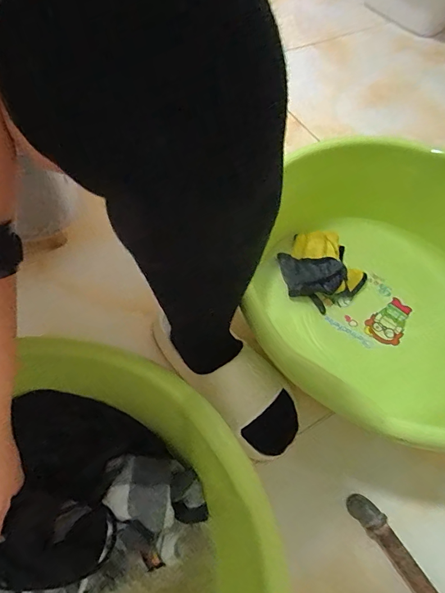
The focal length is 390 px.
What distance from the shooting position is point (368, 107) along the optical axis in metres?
1.157

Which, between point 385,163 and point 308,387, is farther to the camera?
point 385,163

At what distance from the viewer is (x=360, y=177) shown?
2.023ft

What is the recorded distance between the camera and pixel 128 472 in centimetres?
41.7

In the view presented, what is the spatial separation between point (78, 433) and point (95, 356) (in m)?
0.110

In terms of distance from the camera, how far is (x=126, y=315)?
621mm

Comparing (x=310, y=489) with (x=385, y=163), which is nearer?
(x=310, y=489)

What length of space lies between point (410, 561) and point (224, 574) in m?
0.214

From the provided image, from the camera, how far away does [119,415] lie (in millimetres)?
471

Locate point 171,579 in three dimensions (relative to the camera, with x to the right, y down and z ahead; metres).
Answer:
(-0.056, 0.312, 0.424)

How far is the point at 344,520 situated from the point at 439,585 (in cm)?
11.7

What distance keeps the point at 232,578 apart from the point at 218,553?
0.087 feet

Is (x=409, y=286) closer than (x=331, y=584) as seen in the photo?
No

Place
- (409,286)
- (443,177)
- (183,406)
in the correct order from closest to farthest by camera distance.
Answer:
(183,406) < (443,177) < (409,286)

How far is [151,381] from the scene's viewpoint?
1.305 feet

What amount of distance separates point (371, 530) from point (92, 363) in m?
0.379

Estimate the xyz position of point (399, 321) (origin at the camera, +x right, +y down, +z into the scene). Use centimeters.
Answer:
(28.0, 3.9, 61.0)

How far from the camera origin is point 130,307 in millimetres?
620

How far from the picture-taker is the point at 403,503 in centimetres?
49.3

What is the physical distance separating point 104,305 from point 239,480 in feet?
1.246

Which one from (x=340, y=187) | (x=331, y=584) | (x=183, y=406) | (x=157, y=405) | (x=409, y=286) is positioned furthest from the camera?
(x=409, y=286)

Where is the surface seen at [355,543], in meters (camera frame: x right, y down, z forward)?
(0.165, 0.306, 0.477)

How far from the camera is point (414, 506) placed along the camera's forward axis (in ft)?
1.614
